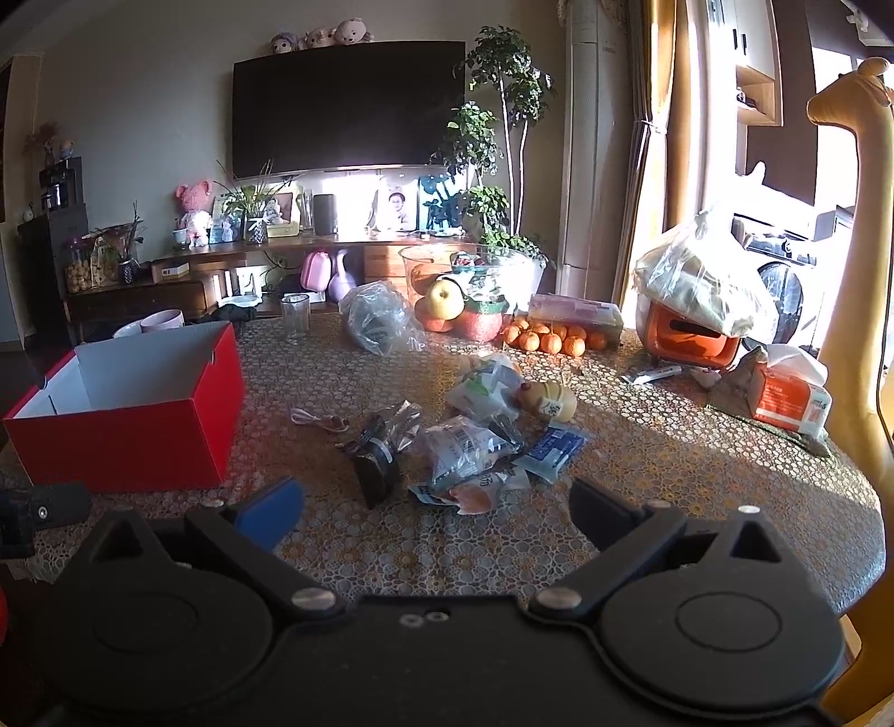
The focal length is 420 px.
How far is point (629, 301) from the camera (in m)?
1.561
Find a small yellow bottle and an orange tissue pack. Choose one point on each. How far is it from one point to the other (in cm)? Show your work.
Small yellow bottle: pixel (550, 401), depth: about 47.0 cm
Orange tissue pack: pixel (787, 399), depth: about 44.6 cm
Gap across the image: about 37.5 cm
Depth gap = 47.0 - 44.6 = 2.4 cm
Total distance = sqrt(gap across the image^2 + depth gap^2) = sqrt(37.5^2 + 2.4^2) = 37.6 cm
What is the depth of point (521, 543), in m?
0.333
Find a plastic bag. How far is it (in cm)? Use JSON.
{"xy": [700, 276], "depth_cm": 55.7}
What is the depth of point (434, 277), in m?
0.735
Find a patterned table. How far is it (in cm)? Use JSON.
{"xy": [698, 476], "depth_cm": 40.1}
